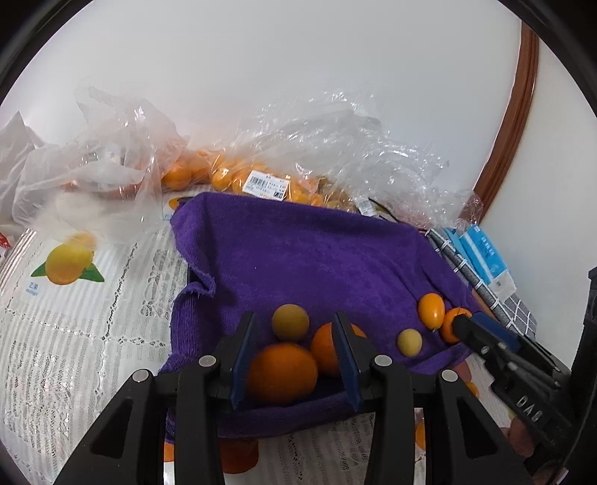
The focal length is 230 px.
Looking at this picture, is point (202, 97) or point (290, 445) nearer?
point (290, 445)

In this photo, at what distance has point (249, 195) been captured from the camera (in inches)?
11.64

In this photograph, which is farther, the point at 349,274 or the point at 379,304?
the point at 349,274

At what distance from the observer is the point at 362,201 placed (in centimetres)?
34.2

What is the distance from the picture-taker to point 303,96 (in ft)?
1.040

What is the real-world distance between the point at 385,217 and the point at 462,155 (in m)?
0.384

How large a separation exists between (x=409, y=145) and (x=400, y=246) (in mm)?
270

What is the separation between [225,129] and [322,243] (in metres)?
0.246

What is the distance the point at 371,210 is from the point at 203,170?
0.868 feet

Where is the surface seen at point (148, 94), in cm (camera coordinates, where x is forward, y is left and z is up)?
(24.3, 24.0, 26.9)

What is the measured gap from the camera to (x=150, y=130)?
0.480 feet

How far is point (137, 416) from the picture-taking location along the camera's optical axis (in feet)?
0.144

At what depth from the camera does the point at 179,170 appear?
0.258 metres

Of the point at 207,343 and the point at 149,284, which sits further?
the point at 149,284

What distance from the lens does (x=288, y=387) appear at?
4.15 inches

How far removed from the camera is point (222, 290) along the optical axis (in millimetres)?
173

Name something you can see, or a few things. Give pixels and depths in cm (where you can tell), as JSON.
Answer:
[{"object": "lace tablecloth", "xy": [75, 336]}, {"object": "pale fruit", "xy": [409, 341], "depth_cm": 17.1}, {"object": "small yellow-green fruit", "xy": [290, 322], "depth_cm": 14.9}, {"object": "oval fruit", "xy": [431, 310], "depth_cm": 20.9}, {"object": "purple towel", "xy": [299, 253], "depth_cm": 24.3}, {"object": "large orange", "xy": [282, 374], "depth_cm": 10.7}]

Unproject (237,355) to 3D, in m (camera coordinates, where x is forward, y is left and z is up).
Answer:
(0.080, 0.022, -0.037)
